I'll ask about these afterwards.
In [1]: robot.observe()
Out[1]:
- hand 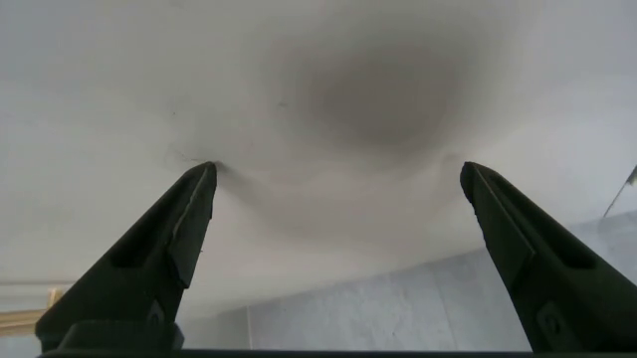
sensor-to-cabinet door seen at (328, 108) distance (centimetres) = 15
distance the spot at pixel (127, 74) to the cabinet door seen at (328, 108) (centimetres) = 8
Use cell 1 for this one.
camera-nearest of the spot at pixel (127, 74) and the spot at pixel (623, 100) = spot at pixel (127, 74)
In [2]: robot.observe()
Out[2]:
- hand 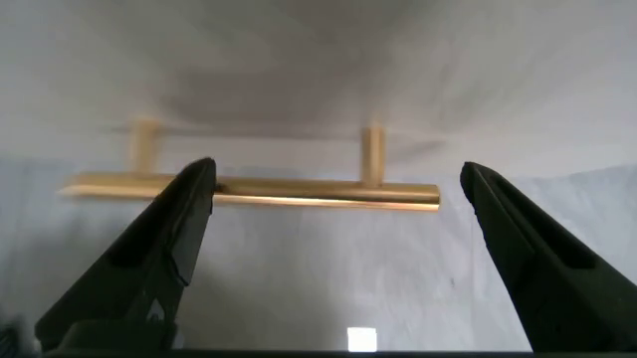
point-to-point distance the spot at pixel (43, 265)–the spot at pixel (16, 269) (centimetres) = 5
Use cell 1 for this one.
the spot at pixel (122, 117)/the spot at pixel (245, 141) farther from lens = spot at pixel (245, 141)
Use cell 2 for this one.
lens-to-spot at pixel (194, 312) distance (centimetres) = 56
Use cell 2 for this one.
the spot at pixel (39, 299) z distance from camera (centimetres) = 56
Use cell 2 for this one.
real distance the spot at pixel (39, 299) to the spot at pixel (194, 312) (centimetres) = 27
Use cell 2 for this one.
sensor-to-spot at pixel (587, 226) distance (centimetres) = 59
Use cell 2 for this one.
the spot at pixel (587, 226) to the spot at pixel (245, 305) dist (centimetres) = 64
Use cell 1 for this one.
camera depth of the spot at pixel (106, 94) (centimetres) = 12
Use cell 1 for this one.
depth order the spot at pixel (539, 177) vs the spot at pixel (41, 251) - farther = spot at pixel (539, 177)
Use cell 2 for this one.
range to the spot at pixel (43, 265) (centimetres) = 58
